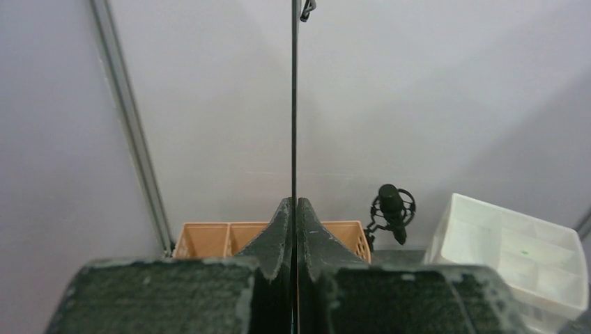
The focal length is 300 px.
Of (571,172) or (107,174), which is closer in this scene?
(107,174)

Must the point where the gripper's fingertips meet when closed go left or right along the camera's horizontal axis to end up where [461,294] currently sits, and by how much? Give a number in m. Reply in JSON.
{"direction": "right", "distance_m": 0.019}

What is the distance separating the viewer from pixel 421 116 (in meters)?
0.671

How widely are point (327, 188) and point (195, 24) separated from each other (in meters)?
0.469

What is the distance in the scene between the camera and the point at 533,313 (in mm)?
550

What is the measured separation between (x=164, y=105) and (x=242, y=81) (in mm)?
174

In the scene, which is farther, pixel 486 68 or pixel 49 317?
pixel 486 68

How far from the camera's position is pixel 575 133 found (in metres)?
0.709

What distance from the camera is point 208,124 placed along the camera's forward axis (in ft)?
2.160

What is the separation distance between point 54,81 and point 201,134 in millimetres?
280

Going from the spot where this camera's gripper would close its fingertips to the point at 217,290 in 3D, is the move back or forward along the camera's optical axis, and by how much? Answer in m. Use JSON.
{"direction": "back", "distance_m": 0.116}

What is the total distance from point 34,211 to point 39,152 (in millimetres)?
82

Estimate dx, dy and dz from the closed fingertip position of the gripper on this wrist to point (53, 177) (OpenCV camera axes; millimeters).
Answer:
(-358, -4, 285)

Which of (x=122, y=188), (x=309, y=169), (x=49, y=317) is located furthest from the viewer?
(x=309, y=169)

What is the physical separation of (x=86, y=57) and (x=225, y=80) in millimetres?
233

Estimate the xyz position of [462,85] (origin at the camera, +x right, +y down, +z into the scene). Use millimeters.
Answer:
(342, -174, 632)

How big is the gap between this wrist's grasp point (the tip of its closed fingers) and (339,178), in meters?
0.619

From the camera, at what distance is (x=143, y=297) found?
0.032 m

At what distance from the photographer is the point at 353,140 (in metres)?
0.699

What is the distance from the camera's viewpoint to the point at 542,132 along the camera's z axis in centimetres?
70.3

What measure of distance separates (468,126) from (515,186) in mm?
257

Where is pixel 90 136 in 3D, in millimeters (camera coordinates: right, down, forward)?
(-364, -56, 520)

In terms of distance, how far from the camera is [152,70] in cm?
58.5

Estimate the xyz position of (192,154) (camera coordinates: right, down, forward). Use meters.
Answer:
(-0.253, -0.033, 0.702)

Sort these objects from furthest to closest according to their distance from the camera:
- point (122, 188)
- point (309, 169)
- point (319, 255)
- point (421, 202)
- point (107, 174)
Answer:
point (421, 202)
point (309, 169)
point (122, 188)
point (107, 174)
point (319, 255)

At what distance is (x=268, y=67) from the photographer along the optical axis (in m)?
0.593
